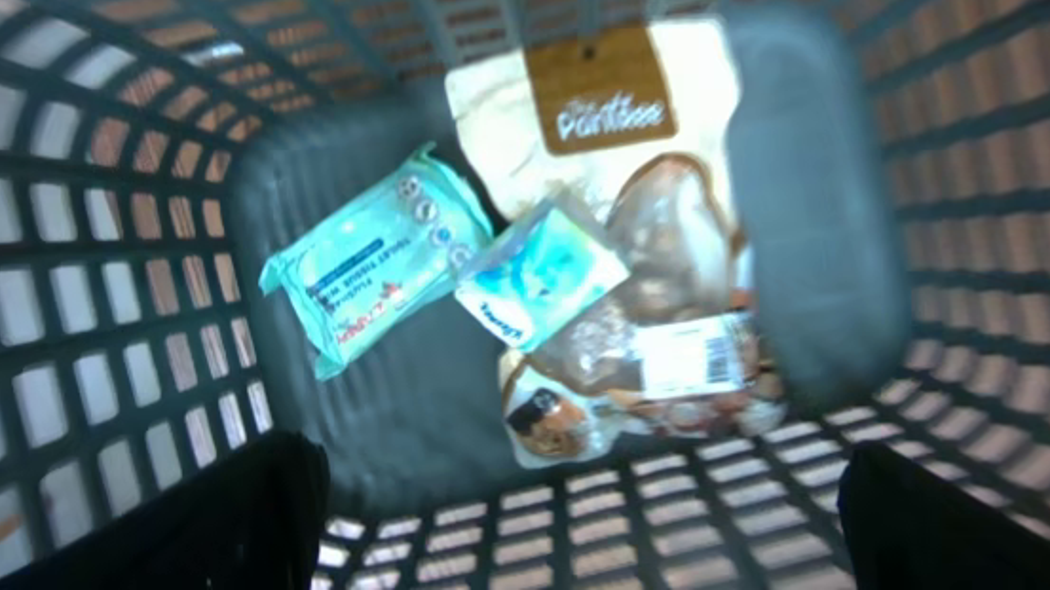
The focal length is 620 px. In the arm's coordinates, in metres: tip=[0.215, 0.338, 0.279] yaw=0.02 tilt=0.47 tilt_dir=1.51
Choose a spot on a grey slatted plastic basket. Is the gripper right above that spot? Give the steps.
Grey slatted plastic basket: pixel (183, 29)
Where the gripper would land: (560, 324)
Offset right in the image ≈ -0.141 m
Offset up in the image ≈ 0.115 m
Image right, in the arm's axes = (cos(yaw), sin(yaw)) = (cos(0.02), sin(0.02)) = (1.000, 0.020)
Image up, in the arm's axes = (-sin(yaw), cos(yaw)) = (-0.020, 1.000)
Move = offset right · image right + offset up · image up = -0.141 · (1.000, 0.020) + 0.115 · (-0.020, 1.000) = (-0.143, 0.112) m
New position = tip + move = (0.215, 0.338) + (-0.143, 0.112) = (0.072, 0.450) m
Distance to move = √((-0.143)² + 0.112²) = 0.182 m
Lined up (within 0.02 m)? 0.182 ≥ 0.02, so no
